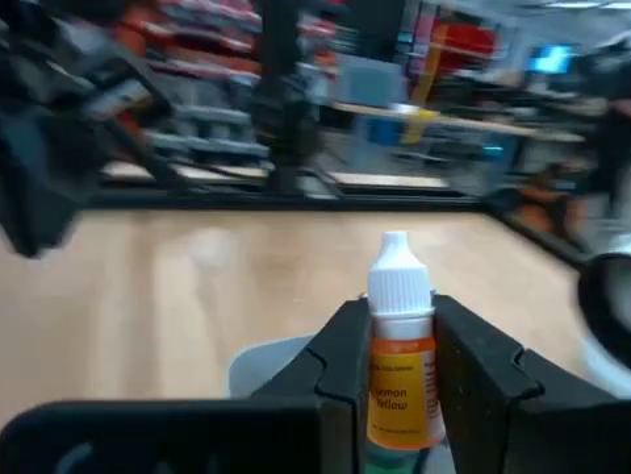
- farther from lens, the spot at 291,328 or the white cap seen at 395,285: the spot at 291,328
- front-most of the spot at 109,187, the spot at 49,393: the spot at 49,393
- depth reading for the spot at 355,339: 7.8cm
